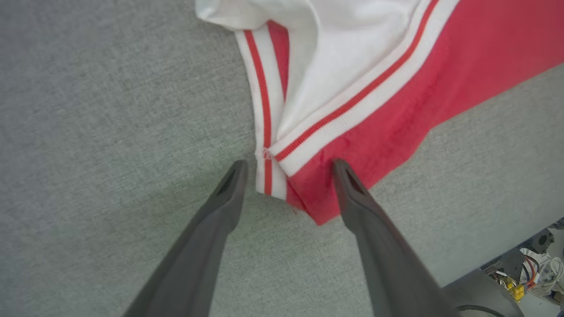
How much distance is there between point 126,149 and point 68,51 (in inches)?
2.01

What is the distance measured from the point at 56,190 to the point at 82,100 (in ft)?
0.167

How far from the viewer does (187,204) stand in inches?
4.57

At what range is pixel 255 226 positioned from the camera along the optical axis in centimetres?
12.5

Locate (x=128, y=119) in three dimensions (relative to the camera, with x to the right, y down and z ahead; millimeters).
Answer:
(-74, -15, 102)

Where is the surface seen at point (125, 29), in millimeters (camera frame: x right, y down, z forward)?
(-71, -55, 94)

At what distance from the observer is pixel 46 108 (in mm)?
97

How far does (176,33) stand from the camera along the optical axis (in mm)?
97

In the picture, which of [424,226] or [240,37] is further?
[424,226]

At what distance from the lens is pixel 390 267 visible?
5.8 cm

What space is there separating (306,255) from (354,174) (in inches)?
2.87

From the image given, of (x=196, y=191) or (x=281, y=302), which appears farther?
(x=281, y=302)

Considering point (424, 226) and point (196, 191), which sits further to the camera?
point (424, 226)

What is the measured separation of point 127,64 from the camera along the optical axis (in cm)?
9.7

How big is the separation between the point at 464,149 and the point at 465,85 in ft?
0.136

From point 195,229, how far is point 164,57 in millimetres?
80

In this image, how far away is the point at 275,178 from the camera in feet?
0.372

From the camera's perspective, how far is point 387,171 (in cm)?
12.4

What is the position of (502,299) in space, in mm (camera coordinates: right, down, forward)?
(336, 228, 302)

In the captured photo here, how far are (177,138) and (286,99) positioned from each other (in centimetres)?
5.8

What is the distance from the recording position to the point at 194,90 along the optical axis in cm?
10.3
